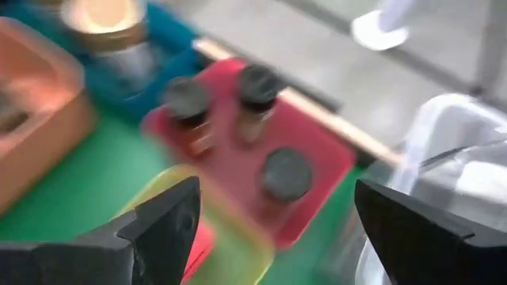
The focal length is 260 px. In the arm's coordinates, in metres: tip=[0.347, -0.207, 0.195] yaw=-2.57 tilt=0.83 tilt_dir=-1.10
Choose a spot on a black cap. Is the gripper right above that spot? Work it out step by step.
Black cap: pixel (286, 167)
Where the gripper would land: (250, 234)
Gap right in the picture ≈ 0.024 m
Gap up in the picture ≈ 0.045 m
Picture right, in the arm's axes = (cos(yaw), sin(yaw)) = (cos(-2.57), sin(-2.57)) = (-0.841, -0.541)
Picture up, in the arm's axes = (-sin(yaw), cos(yaw)) = (0.541, -0.841)
Move = gap right × picture right + gap up × picture up = 0.024 × (-0.841, -0.541) + 0.045 × (0.541, -0.841) = (0.004, -0.051) m
Target = tip + move = (0.347, -0.207) + (0.004, -0.051) = (0.351, -0.258) m
Distance to move = √(0.004² + (-0.051)²) = 0.051 m
Lined up (within 0.02 m)? 0.051 ≥ 0.02, so no
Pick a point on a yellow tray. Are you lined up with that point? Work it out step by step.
Yellow tray: pixel (236, 264)
Where the gripper would land: (250, 234)
Gap right in the picture ≈ -0.011 m
Gap up in the picture ≈ -0.026 m
Picture right, in the arm's axes = (cos(yaw), sin(yaw)) = (cos(-2.57), sin(-2.57)) = (-0.841, -0.541)
Picture up, in the arm's axes = (-sin(yaw), cos(yaw)) = (0.541, -0.841)
Move = gap right × picture right + gap up × picture up = -0.011 × (-0.841, -0.541) + (-0.026) × (0.541, -0.841) = (-0.005, 0.028) m
Target = tip + move = (0.347, -0.207) + (-0.005, 0.028) = (0.342, -0.179) m
Distance to move = √((-0.005)² + 0.028²) = 0.028 m
Lined up (within 0.02 m)? 0.028 ≥ 0.02, so no
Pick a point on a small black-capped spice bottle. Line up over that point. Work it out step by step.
Small black-capped spice bottle: pixel (187, 96)
Where the gripper would land: (250, 234)
Gap right in the picture ≈ -0.063 m
Gap up in the picture ≈ 0.104 m
Picture right, in the arm's axes = (cos(yaw), sin(yaw)) = (cos(-2.57), sin(-2.57)) = (-0.841, -0.541)
Picture up, in the arm's axes = (-sin(yaw), cos(yaw)) = (0.541, -0.841)
Move = gap right × picture right + gap up × picture up = -0.063 × (-0.841, -0.541) + 0.104 × (0.541, -0.841) = (0.109, -0.053) m
Target = tip + move = (0.347, -0.207) + (0.109, -0.053) = (0.456, -0.260) m
Distance to move = √(0.109² + (-0.053)²) = 0.121 m
Already lined up (within 0.02 m)? 0.121 ≥ 0.02, so no
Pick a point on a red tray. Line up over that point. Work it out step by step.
Red tray: pixel (231, 165)
Where the gripper would land: (250, 234)
Gap right in the picture ≈ -0.021 m
Gap up in the picture ≈ 0.082 m
Picture right, in the arm's axes = (cos(yaw), sin(yaw)) = (cos(-2.57), sin(-2.57)) = (-0.841, -0.541)
Picture up, in the arm's axes = (-sin(yaw), cos(yaw)) = (0.541, -0.841)
Move = gap right × picture right + gap up × picture up = -0.021 × (-0.841, -0.541) + 0.082 × (0.541, -0.841) = (0.062, -0.058) m
Target = tip + move = (0.347, -0.207) + (0.062, -0.058) = (0.409, -0.265) m
Distance to move = √(0.062² + (-0.058)²) = 0.085 m
Already lined up (within 0.02 m)? 0.085 ≥ 0.02, so no
